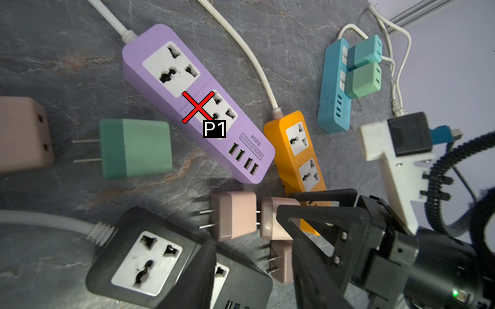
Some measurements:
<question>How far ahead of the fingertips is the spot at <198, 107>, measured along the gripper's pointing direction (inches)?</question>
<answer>Approx. 3.7 inches.</answer>
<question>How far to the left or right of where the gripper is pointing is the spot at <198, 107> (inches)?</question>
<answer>1.8 inches left, roughly.</answer>
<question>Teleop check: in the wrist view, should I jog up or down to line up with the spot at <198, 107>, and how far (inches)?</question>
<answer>Estimate: 2.0 inches up.</answer>
